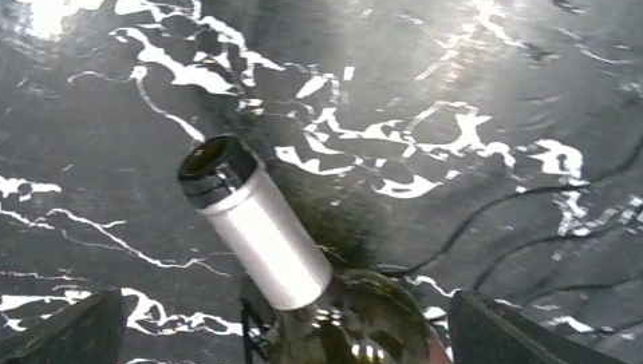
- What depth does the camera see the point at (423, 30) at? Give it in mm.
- 246 mm
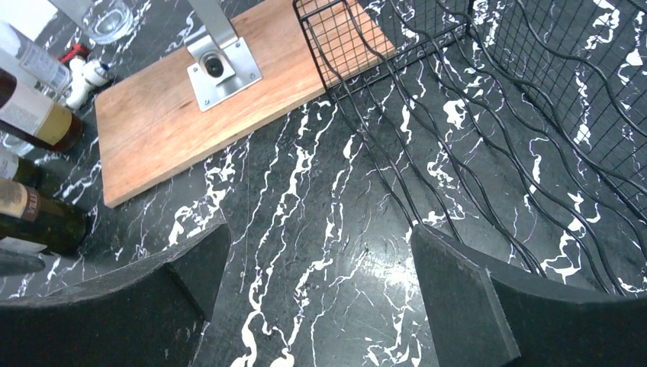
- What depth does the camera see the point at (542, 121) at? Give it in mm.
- 348 mm
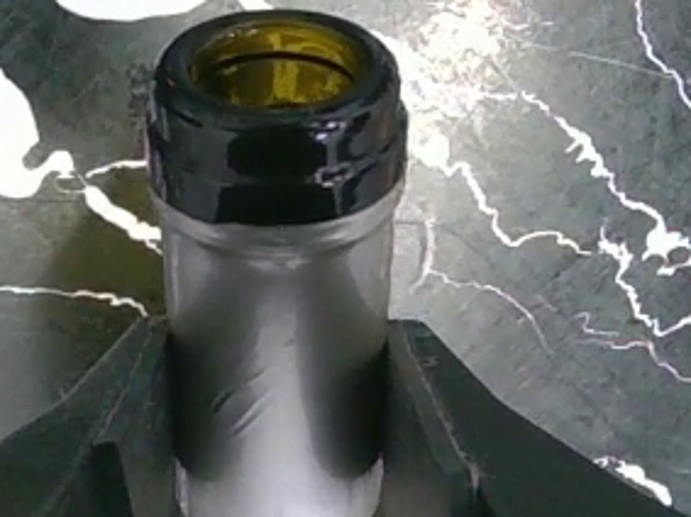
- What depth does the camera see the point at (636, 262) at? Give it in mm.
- 269 mm
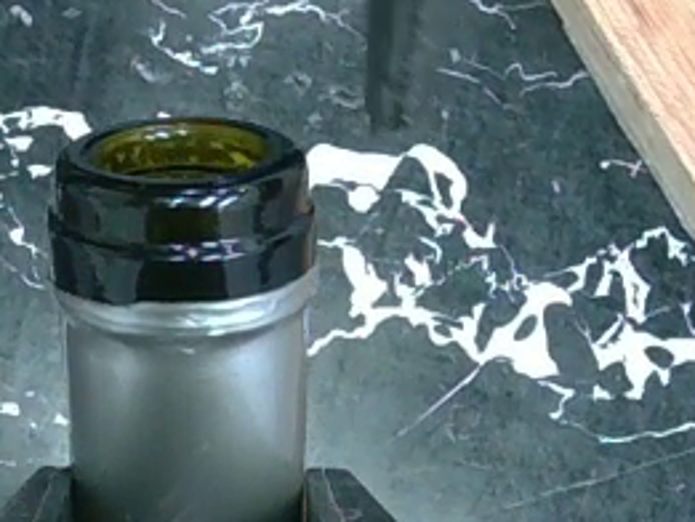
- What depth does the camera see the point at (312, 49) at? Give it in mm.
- 328 mm
